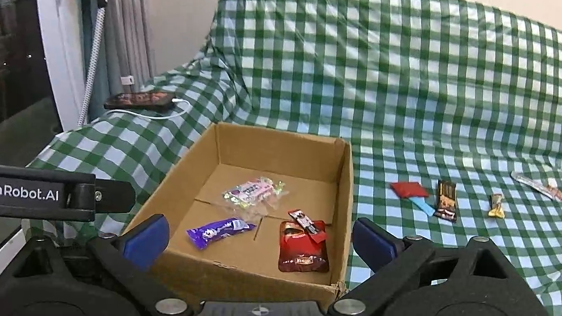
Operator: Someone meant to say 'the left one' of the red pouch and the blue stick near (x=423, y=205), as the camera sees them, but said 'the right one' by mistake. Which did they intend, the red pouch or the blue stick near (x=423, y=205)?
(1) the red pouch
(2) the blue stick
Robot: (1)
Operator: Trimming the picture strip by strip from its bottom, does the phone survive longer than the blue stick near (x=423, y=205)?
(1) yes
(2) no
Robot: (1)
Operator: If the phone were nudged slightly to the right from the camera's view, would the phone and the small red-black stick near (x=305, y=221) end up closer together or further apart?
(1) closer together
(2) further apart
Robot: (1)
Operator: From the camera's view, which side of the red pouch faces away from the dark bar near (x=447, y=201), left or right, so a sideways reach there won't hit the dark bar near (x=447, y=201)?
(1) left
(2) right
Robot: (1)
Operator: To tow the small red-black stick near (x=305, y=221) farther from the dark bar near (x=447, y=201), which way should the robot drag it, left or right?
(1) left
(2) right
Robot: (1)
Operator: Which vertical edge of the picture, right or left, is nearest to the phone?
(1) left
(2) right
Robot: (1)
